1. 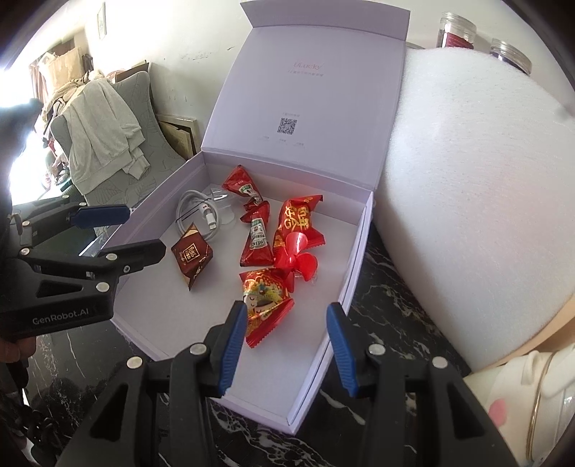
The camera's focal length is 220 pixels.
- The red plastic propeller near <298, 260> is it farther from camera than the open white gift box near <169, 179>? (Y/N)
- N
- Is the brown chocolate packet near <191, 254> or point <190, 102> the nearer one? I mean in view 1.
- the brown chocolate packet near <191, 254>
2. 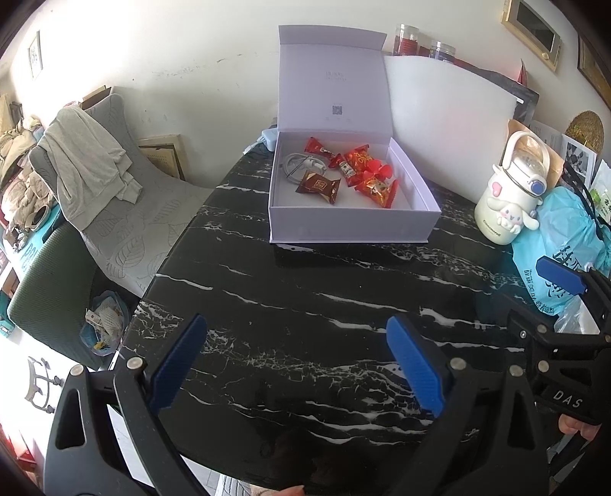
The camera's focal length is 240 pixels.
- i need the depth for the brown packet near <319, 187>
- 346 millimeters
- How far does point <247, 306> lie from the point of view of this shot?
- 244 millimeters
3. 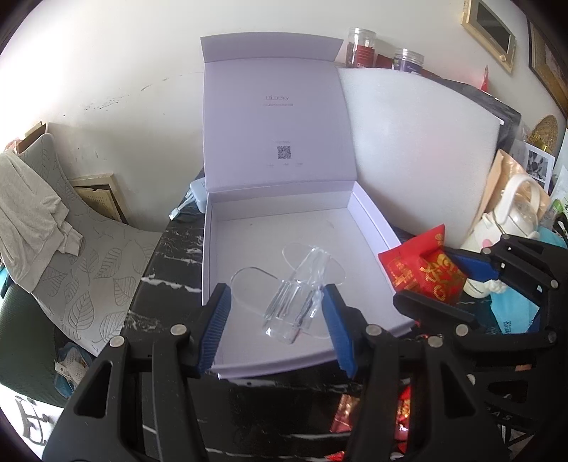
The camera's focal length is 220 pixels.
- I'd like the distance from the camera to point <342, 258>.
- 279 millimeters
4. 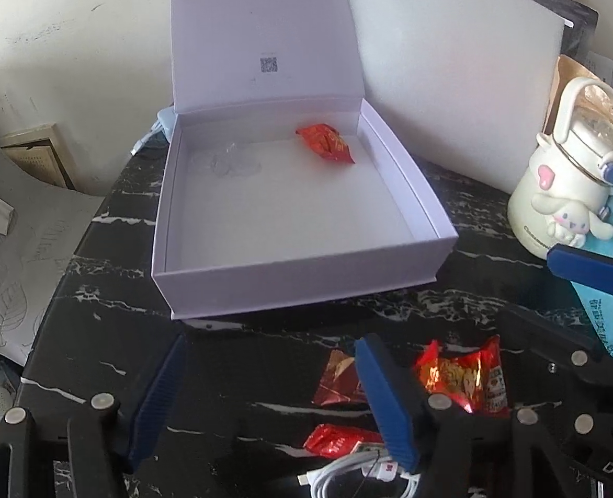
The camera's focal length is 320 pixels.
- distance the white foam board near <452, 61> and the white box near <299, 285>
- 293 millimeters
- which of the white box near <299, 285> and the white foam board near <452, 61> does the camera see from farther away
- the white foam board
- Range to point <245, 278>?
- 207 millimeters
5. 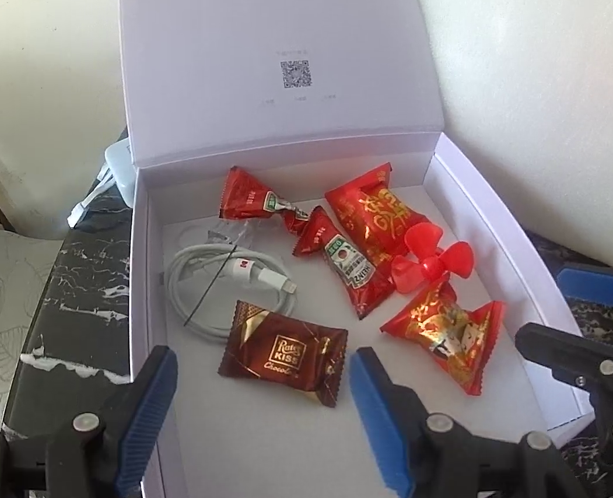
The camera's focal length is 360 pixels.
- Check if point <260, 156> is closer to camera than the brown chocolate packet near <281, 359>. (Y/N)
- N
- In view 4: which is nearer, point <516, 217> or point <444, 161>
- point <516, 217>
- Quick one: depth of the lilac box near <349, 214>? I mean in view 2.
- 264 millimeters
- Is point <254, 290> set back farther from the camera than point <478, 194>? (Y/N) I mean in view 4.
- N
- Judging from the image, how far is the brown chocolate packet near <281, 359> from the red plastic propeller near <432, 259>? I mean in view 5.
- 107 millimeters
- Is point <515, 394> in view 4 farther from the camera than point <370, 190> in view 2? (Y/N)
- N
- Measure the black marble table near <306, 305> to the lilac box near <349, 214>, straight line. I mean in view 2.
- 114 millimeters
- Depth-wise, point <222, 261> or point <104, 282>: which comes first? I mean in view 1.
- point <104, 282>
